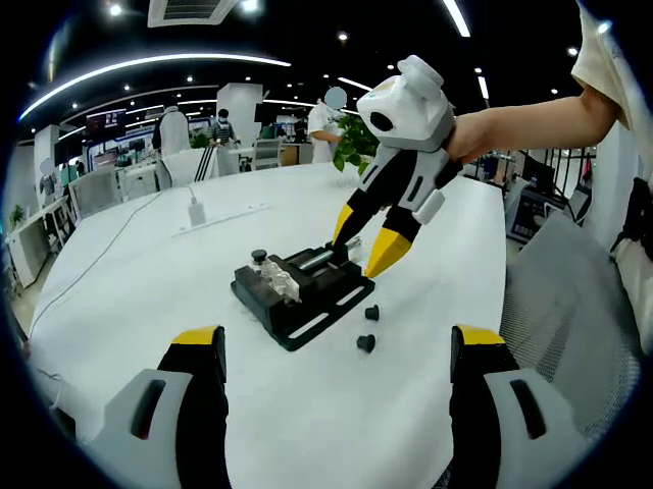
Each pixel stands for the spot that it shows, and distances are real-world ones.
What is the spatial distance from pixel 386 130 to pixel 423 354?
224 millimetres

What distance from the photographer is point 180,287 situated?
0.25 meters

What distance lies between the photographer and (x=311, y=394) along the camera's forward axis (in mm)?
149

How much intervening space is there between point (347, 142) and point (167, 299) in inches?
28.82

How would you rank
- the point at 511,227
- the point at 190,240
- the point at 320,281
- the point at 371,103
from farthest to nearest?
the point at 511,227
the point at 190,240
the point at 320,281
the point at 371,103

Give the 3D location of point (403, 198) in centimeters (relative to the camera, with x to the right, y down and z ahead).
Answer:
(6.2, -3.5, 18.2)

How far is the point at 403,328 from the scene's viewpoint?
0.22 metres

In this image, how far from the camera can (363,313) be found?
244 millimetres

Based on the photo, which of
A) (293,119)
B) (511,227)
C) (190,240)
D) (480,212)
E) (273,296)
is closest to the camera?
(273,296)

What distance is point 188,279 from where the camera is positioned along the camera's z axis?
270 mm

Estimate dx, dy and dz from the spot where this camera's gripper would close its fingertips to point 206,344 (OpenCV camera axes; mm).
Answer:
(-61, -10, -39)

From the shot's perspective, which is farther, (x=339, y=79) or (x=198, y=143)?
(x=339, y=79)

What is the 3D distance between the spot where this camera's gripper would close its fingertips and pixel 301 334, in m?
0.11

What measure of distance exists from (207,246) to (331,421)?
1.189 ft

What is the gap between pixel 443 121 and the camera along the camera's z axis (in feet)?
0.49

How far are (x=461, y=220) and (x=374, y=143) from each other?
0.39 meters

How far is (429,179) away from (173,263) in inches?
15.58

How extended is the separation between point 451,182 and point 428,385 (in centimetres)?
133.2

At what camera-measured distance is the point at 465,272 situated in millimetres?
324

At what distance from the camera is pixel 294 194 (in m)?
0.70

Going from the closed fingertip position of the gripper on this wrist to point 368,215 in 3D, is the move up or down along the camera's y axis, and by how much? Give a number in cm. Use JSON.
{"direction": "up", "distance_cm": 8.2}

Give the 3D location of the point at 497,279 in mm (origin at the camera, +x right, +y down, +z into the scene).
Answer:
(295, 76, 303)

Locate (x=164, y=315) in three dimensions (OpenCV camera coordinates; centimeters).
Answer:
(-21.5, 9.9, 20.0)

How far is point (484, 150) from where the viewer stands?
6.90 inches

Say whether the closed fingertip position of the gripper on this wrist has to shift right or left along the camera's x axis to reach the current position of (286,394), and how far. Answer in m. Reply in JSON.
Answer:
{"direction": "left", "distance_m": 0.044}

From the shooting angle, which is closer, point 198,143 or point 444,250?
point 444,250
